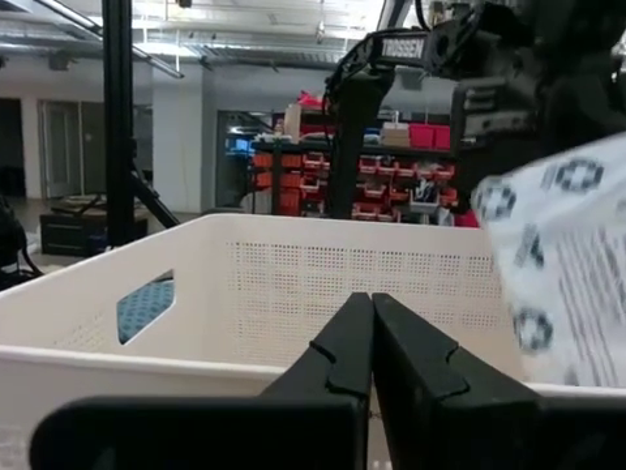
Q1. dist the point at (577, 114) to the point at (344, 158)? Give it in m.
A1. The distance is about 0.42 m.

Q2. dist the point at (74, 221) to the point at (406, 170)? Give it in m.
A2. The distance is about 2.92 m.

Q3. dist the point at (14, 311) to the point at (11, 77)? Give it in m.
A3. The distance is about 6.23 m.

Q4. Which is farther away in this picture, the point at (74, 221) or the point at (453, 223)?
A4. The point at (74, 221), it's more distant.

Q5. Find the depth of the point at (577, 114). Give it in m.
A5. It's 0.27 m away.

Q6. Taking the point at (406, 170) as the reference, how far behind it is the point at (11, 77) in depth? Give it in m.
A6. The point at (11, 77) sits 2.87 m further back.

